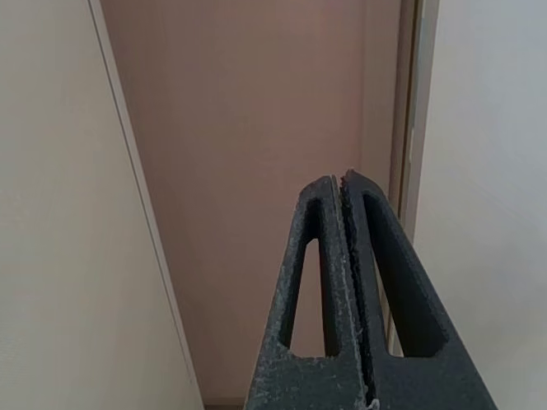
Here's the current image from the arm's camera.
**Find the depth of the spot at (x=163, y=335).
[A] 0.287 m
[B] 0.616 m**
B

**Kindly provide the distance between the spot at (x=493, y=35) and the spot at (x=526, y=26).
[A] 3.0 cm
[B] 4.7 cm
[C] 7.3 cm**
A

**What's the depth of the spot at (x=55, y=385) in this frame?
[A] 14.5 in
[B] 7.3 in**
A

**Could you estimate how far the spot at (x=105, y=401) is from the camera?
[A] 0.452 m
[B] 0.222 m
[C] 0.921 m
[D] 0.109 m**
A

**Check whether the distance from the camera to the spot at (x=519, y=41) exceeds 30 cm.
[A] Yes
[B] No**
A

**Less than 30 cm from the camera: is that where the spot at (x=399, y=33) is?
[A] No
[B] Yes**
A

